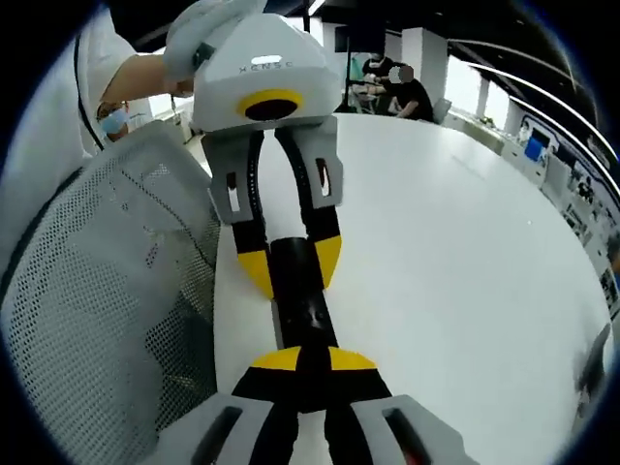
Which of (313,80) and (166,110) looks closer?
(313,80)

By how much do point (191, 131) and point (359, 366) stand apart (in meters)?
4.509

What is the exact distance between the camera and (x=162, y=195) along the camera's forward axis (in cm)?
21.0

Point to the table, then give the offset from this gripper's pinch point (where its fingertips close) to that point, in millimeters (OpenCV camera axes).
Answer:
(465, 271), offset (163, -29, 55)

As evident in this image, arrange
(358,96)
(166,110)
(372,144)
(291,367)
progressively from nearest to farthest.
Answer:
1. (291,367)
2. (372,144)
3. (358,96)
4. (166,110)

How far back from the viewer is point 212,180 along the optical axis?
0.377 feet

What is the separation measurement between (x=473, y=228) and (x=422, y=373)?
0.747 ft

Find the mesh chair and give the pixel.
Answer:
[107, 291]

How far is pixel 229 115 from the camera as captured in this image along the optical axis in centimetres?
6.8

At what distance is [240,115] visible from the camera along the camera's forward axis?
0.231ft

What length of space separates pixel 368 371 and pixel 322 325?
62mm

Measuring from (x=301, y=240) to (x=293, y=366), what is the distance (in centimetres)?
11.6

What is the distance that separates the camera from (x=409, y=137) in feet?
1.675

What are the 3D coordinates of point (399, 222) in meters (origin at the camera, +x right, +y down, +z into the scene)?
(0.109, -0.032, 0.236)

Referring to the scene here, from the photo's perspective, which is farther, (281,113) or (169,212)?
(169,212)

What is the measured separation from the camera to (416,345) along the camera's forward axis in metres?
0.137

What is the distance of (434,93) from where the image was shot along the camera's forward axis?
1.425 m

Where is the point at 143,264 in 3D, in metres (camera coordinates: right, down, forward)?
(-0.187, 0.019, 0.171)

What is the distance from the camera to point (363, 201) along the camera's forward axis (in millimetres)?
263
